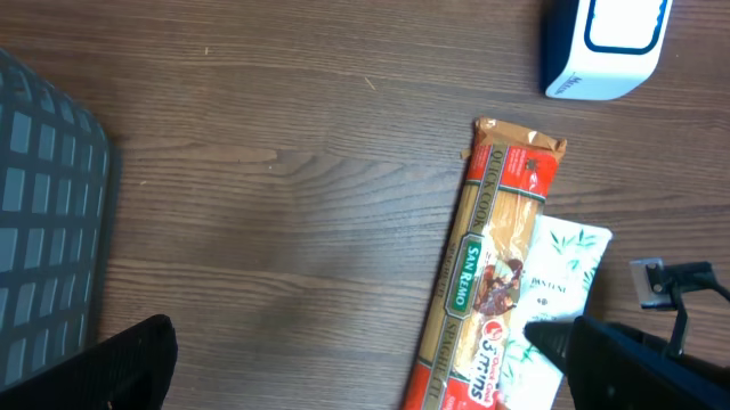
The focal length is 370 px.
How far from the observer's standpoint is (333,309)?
374 millimetres

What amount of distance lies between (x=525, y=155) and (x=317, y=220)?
21.5 centimetres

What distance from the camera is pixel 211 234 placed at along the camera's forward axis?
14.63 inches

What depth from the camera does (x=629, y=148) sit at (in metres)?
0.411

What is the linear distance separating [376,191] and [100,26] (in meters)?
0.335

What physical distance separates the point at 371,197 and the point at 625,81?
0.915ft

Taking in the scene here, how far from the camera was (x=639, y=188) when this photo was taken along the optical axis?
40.8 centimetres

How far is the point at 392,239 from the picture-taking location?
0.384 metres

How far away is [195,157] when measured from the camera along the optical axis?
1.236ft

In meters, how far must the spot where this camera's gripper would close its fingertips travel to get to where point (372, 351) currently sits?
0.300

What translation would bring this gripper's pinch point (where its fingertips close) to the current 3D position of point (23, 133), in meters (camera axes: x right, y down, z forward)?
(-0.219, -0.080, 0.139)

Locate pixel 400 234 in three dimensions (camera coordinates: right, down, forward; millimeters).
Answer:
(35, 29, 385)

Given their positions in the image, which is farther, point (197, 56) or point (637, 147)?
point (637, 147)

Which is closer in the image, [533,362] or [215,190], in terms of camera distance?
[533,362]

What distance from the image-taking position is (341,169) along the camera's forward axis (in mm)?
386

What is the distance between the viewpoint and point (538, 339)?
1.100ft

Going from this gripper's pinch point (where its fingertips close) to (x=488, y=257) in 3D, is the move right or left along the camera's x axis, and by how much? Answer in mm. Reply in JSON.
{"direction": "right", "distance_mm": 115}

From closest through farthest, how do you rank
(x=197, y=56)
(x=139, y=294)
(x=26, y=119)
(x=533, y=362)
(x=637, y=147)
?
1. (x=26, y=119)
2. (x=533, y=362)
3. (x=139, y=294)
4. (x=197, y=56)
5. (x=637, y=147)

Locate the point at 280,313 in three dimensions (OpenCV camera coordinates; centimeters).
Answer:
(-8.7, 10.8, 37.0)

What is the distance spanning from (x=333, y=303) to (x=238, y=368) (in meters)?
0.112

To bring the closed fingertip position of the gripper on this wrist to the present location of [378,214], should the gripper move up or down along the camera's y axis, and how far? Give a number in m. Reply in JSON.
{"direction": "up", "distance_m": 0.025}

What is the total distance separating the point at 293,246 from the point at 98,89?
0.845 feet

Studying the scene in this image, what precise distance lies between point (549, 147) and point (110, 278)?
45.7 centimetres

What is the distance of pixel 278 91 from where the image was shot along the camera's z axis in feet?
1.276

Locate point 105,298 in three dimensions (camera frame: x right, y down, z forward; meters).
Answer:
(-0.257, 0.091, 0.360)

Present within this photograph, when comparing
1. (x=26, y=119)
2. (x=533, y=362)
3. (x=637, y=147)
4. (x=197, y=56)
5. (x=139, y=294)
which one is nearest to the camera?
(x=26, y=119)

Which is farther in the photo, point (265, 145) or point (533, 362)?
point (265, 145)
